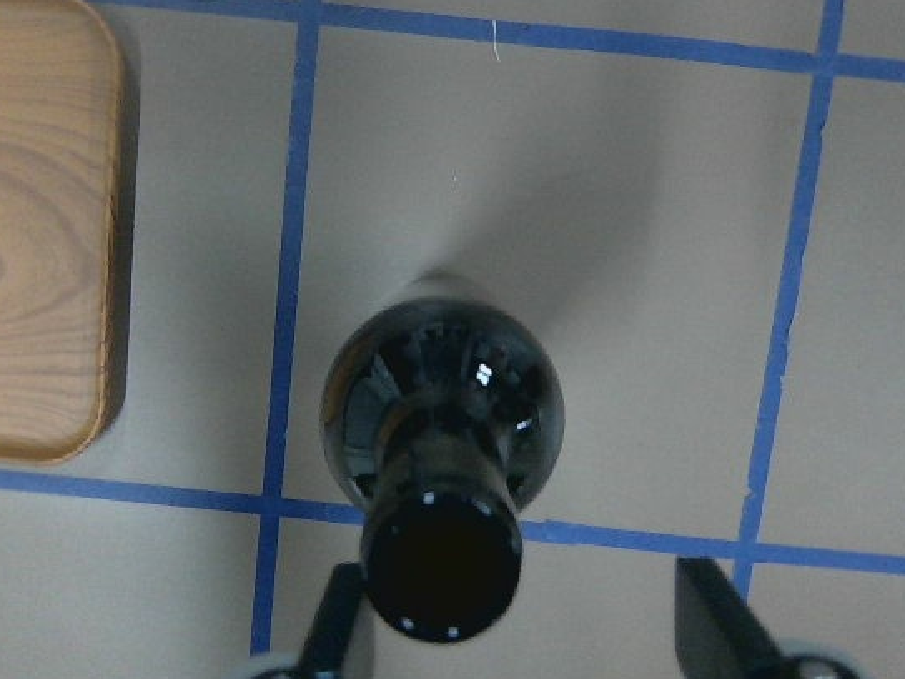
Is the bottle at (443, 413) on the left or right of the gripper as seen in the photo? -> Left
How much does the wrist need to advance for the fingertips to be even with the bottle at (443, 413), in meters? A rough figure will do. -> ~0.03 meters
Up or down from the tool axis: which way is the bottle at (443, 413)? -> Up
